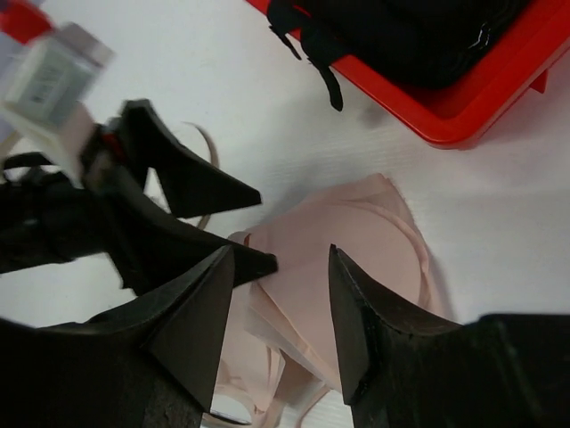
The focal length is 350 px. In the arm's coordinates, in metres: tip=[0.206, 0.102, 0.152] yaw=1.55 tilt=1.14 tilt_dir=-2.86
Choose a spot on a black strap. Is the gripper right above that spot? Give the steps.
Black strap: at (334, 92)
Going straight down, the gripper lands at: (391, 263)
Error right in the picture: about -0.022 m
Error up in the picture: about 0.129 m
Picture right, in the arm's axes = (cos(yaw), sin(yaw)) = (cos(1.55), sin(1.55)) = (0.021, 1.000)
Picture up, in the arm's axes = (-sin(yaw), cos(yaw)) = (-1.000, 0.021)
Move = error right * picture right + error up * picture up = -0.022 * (0.021, 1.000) + 0.129 * (-1.000, 0.021) = (-0.129, -0.019) m
New position = tip + move = (0.206, 0.102) + (-0.129, -0.019) = (0.077, 0.083) m
Length of the move = sqrt((-0.129)^2 + (-0.019)^2) = 0.130 m
Lined up (within 0.02 m)? 0.130 >= 0.02, so no
